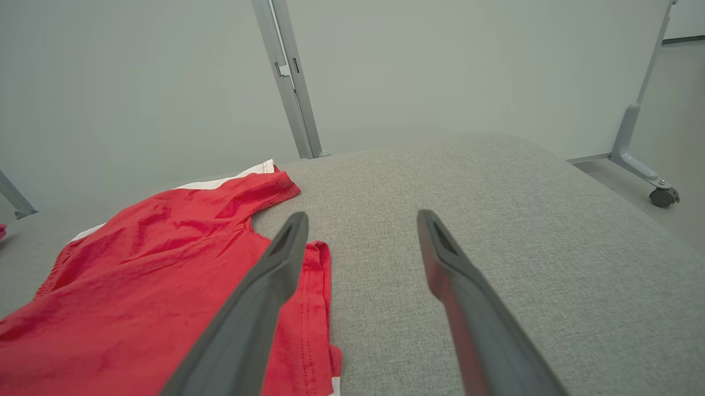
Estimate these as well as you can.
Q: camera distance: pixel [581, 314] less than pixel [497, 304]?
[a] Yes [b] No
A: [b]
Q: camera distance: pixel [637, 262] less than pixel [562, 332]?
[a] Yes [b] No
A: [b]
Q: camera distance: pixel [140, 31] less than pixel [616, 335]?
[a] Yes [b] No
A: [b]
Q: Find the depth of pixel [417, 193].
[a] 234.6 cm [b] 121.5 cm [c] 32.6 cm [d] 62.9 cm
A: [c]
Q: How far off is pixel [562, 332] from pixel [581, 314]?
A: 2.2 cm.
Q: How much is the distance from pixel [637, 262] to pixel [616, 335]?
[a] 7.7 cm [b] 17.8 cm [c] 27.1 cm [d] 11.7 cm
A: [a]
